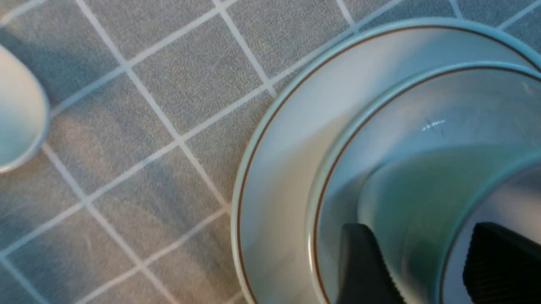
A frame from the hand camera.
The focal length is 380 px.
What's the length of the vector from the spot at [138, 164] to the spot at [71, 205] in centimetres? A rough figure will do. ~3 centimetres
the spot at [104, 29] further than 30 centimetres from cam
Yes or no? no
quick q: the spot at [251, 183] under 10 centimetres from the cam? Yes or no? no
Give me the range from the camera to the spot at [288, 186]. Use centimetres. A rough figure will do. ~17 centimetres
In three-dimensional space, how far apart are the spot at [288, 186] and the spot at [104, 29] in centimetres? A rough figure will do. ~10 centimetres
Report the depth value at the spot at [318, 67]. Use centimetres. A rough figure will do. ~16 centimetres
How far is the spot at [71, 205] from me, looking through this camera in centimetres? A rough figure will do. ~16 centimetres
